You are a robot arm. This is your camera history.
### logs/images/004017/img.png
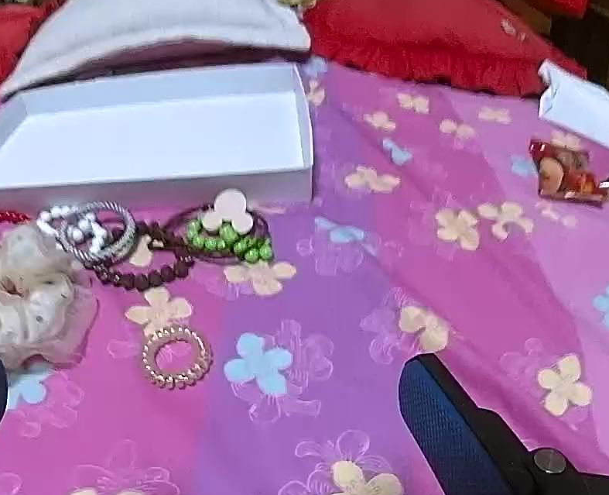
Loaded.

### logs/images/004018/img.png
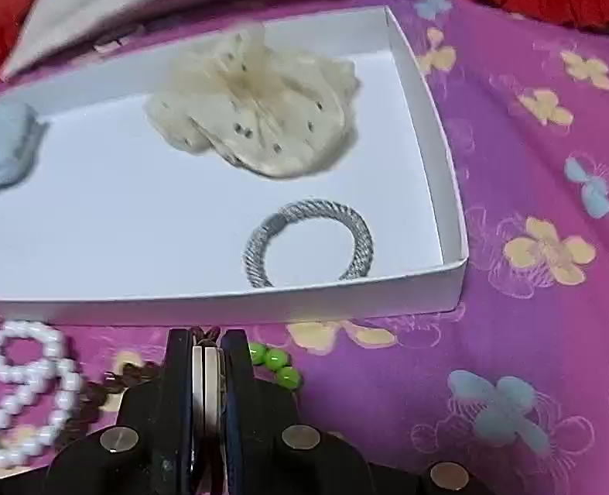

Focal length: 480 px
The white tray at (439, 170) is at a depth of 21.2 centimetres.
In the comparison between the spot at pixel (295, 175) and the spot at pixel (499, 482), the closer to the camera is the spot at pixel (499, 482).
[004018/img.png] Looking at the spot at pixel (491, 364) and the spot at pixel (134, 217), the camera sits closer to the spot at pixel (491, 364).
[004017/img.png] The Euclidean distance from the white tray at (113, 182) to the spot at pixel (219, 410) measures 19.6 centimetres.
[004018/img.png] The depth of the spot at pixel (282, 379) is 17.8 centimetres.
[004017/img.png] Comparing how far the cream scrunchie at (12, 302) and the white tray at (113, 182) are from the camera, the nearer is the cream scrunchie.
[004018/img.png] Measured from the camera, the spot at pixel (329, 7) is 37.5 centimetres away.
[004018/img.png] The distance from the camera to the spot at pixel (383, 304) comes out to 18.3 centimetres.
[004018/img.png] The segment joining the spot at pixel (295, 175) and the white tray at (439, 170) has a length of 7.7 centimetres.
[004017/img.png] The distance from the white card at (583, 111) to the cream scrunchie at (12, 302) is 59.1 centimetres.
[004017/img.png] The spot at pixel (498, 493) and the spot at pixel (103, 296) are 28.1 centimetres apart.
